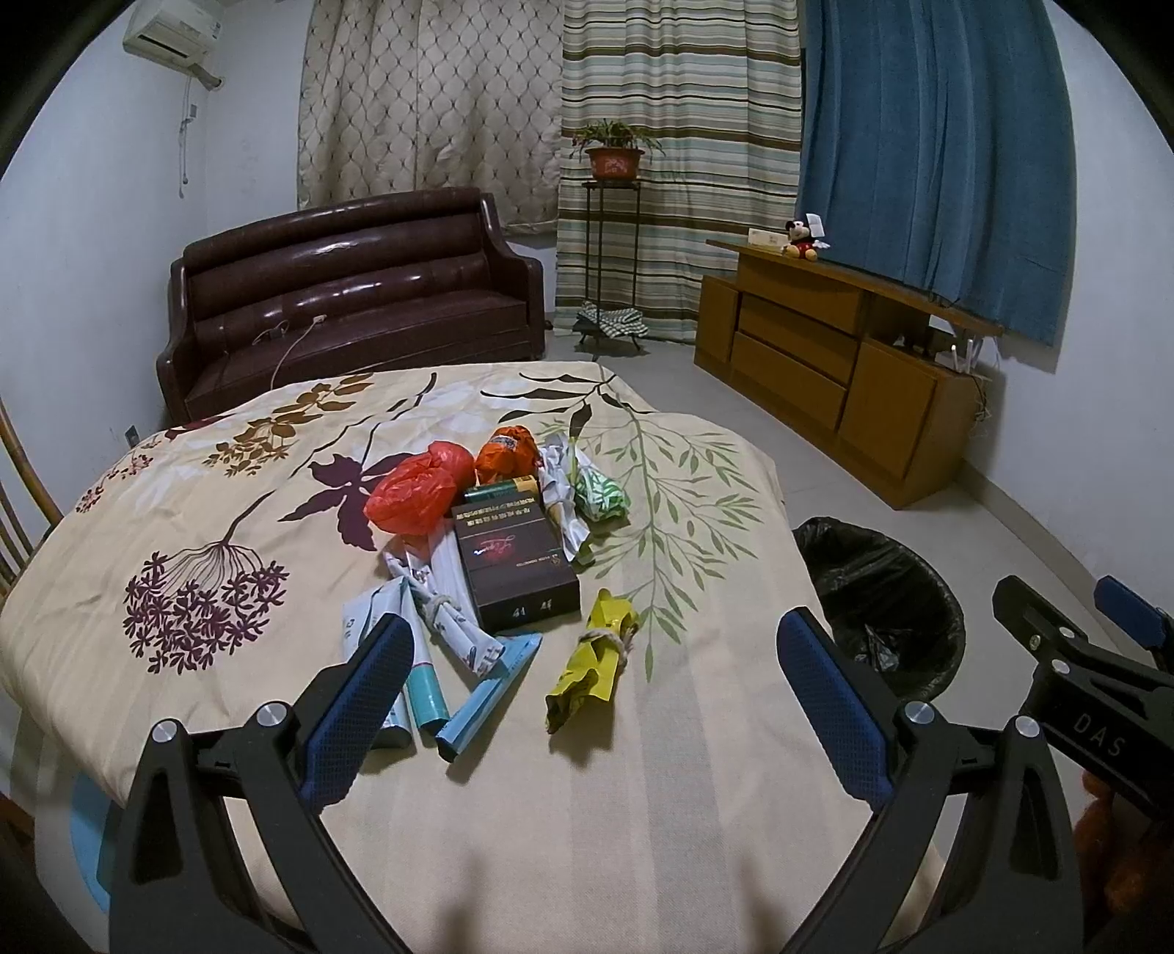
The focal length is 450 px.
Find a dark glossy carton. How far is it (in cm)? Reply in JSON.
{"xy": [513, 565], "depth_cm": 23.8}
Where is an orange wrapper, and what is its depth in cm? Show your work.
Position in the image: (506, 455)
Edges: (475, 459), (537, 447)
Size in pixels = sqrt((537 - 475)^2 + (459 - 447)^2) = 63 px
Actual size ≈ 4.7 cm
Depth = focal length * actual size / size in pixels = 450 * 4.7 / 63 = 33.6 cm
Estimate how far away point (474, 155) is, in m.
2.04
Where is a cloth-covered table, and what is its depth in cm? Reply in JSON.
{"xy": [513, 822], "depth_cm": 14.5}
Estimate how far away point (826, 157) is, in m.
1.50
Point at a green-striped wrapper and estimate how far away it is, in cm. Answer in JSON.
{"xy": [602, 499], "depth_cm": 28.5}
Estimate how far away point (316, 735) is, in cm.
6.2
